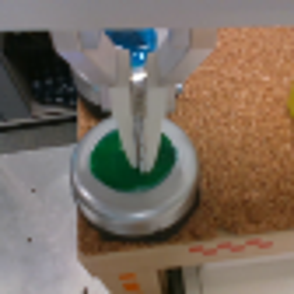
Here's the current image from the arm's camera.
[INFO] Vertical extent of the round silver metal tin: 3.8 centimetres
